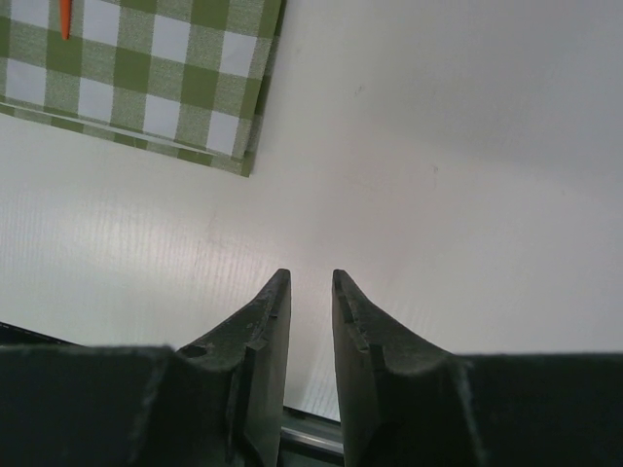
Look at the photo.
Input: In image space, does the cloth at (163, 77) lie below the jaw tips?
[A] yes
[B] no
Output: B
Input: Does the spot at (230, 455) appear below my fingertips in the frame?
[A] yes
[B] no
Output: A
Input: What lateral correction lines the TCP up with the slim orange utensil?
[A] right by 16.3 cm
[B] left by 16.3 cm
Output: B
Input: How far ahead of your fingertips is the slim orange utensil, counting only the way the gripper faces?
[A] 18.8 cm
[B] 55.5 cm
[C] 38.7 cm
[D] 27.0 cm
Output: A
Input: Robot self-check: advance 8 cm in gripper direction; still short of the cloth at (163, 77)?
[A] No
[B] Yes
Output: B
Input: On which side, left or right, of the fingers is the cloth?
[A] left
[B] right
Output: A
